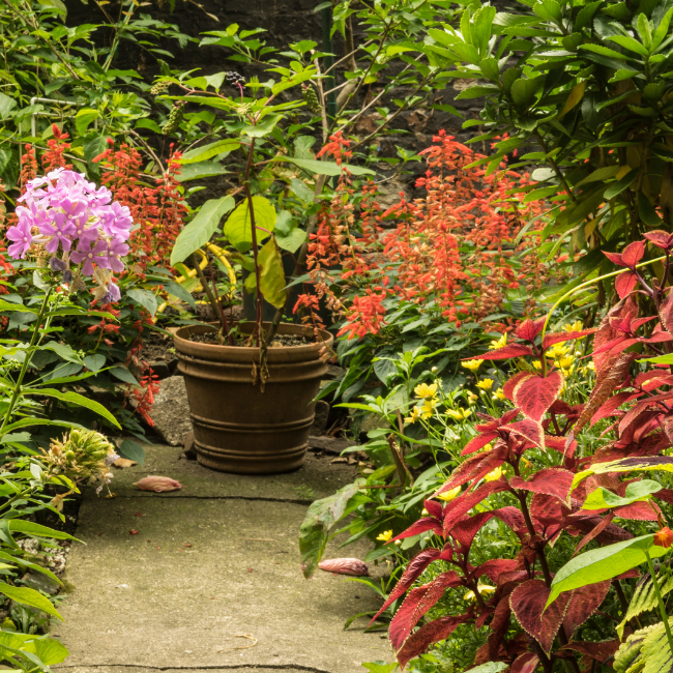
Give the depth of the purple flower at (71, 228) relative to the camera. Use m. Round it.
1.40 m
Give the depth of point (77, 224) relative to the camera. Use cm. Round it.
140 cm
